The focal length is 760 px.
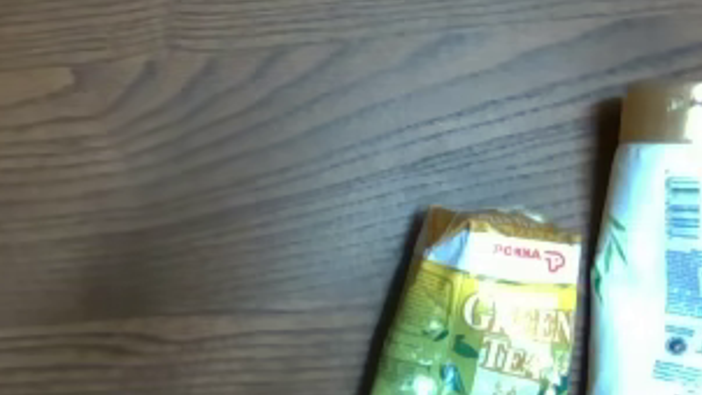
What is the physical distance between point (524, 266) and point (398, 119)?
0.095m

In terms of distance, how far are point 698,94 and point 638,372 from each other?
11.6 centimetres

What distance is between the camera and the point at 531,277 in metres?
0.310

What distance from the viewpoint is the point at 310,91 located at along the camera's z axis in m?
0.361

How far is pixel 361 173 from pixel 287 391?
0.354 feet

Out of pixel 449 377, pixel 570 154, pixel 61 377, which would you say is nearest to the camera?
pixel 449 377

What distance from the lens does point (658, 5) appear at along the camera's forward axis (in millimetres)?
375

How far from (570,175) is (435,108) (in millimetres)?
70

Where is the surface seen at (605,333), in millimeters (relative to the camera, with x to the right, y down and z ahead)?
(107, 58, 336)

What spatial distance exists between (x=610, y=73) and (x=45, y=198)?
0.273 meters

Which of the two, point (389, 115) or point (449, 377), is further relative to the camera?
point (389, 115)

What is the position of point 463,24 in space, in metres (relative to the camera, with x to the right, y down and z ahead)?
(0.052, -0.082, 0.368)

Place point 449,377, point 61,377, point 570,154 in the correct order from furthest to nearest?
1. point 570,154
2. point 61,377
3. point 449,377

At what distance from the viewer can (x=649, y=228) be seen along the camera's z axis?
0.325 metres

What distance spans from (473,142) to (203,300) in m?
0.146

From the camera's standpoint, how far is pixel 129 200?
1.151ft

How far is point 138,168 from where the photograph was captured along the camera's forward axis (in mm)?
352

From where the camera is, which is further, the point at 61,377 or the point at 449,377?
the point at 61,377

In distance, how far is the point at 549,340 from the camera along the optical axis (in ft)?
1.028

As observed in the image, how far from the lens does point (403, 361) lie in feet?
1.061

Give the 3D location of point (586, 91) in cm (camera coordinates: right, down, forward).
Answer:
(10.8, -4.9, 36.9)

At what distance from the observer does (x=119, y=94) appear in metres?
0.355
